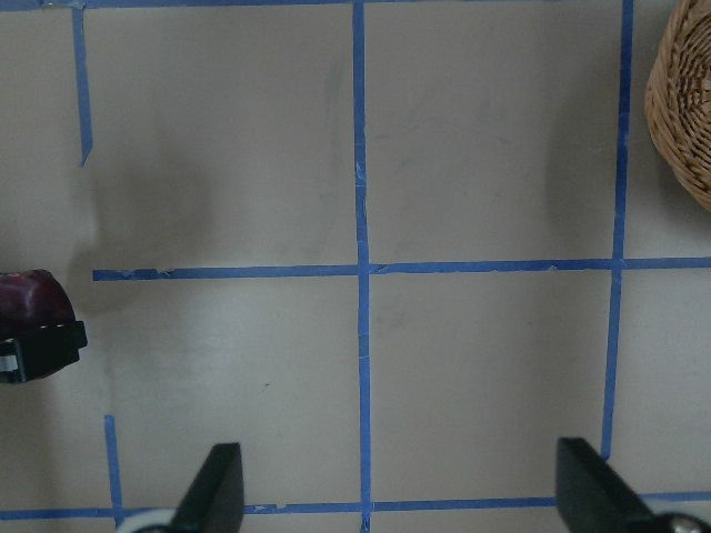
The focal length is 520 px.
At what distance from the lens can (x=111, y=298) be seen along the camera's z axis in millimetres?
477

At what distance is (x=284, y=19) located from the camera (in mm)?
444

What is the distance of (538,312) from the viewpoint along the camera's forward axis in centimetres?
48.3

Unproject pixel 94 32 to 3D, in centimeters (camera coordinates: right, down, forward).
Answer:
(-22.7, -20.2, 44.4)

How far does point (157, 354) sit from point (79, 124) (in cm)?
21.8

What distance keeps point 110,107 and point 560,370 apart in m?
0.476

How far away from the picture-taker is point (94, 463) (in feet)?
1.642

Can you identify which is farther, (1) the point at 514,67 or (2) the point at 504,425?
(2) the point at 504,425

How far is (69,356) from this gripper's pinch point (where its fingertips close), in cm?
31.2

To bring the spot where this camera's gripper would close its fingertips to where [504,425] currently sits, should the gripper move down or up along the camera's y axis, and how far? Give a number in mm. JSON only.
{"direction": "down", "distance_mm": 97}

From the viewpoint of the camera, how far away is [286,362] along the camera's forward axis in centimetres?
48.8

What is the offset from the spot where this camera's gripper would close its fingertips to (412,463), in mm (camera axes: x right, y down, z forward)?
(42, 135, 344)

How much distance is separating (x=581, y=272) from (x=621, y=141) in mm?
122

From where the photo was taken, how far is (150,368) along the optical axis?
48.7 centimetres

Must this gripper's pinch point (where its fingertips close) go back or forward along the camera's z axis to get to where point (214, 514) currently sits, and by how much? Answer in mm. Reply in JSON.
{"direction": "back", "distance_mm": 41}

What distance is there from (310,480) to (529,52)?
0.445 metres

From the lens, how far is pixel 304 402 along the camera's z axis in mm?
494

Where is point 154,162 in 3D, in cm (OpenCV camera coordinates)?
(-18.1, -9.3, 46.0)

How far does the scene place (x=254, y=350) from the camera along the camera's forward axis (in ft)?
1.594

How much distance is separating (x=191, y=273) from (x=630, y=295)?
1.338ft

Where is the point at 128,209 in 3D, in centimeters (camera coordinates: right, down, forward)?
(-20.7, -5.2, 46.6)

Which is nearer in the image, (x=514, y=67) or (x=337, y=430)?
(x=514, y=67)

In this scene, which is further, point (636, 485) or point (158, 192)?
point (636, 485)

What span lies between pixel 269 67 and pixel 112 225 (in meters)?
0.200

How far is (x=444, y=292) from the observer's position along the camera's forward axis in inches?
18.89
